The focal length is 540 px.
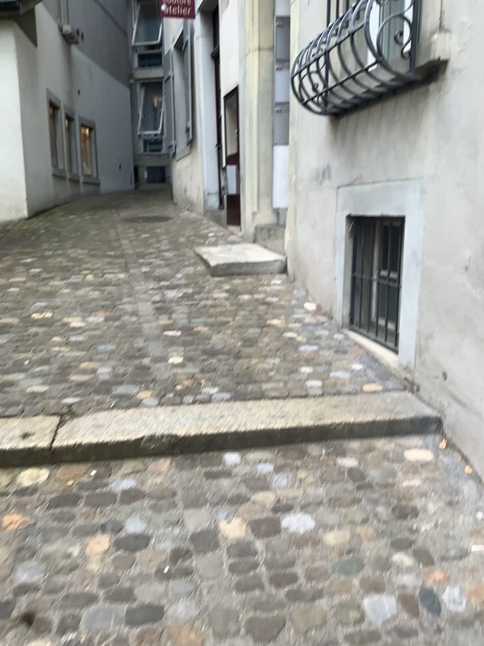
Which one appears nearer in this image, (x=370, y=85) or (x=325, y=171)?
(x=370, y=85)

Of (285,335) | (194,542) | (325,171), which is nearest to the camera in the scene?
(194,542)

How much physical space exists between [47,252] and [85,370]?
8.46ft

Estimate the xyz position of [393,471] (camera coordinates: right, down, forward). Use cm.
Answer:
(61, 63, 216)

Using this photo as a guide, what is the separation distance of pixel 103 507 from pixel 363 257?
2245 millimetres

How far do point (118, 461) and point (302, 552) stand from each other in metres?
0.82

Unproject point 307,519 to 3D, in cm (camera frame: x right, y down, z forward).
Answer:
(24, 73, 192)

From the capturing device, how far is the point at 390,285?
3.24 m

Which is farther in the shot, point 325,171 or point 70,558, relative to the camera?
point 325,171

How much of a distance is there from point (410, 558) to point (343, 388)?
1008 millimetres

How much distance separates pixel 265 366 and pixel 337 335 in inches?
27.5

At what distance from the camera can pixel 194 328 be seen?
335 centimetres

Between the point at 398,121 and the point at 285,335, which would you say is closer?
the point at 398,121

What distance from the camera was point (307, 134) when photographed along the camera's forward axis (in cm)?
402

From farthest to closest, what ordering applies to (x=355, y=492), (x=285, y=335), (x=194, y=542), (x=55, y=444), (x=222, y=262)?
(x=222, y=262) → (x=285, y=335) → (x=55, y=444) → (x=355, y=492) → (x=194, y=542)

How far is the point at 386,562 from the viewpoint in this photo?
5.75 ft

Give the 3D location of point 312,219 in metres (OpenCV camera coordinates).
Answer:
(0.53, -0.71, 3.98)

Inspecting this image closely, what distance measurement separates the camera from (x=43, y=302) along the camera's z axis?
3.67 m

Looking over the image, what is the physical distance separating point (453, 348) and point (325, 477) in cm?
80

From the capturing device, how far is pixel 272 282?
4.27m

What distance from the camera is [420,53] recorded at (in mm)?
2344

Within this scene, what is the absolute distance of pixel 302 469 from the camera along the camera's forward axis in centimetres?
217

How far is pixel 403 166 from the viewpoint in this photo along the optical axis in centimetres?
269
